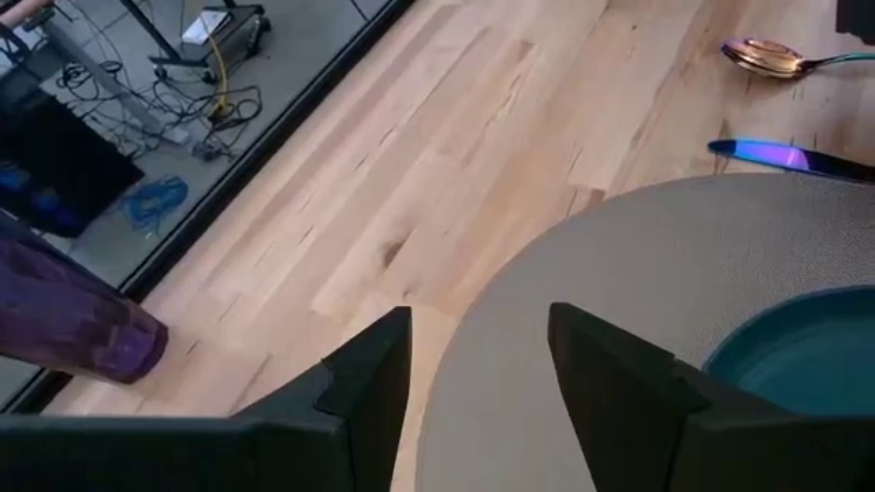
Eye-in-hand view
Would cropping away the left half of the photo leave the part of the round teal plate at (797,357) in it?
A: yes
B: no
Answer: A
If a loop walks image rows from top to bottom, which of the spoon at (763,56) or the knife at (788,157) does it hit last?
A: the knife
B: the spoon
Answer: A
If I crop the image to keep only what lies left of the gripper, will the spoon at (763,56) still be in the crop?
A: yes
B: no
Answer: B
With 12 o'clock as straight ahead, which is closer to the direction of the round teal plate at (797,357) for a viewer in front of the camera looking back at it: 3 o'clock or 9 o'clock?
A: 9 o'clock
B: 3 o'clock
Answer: A
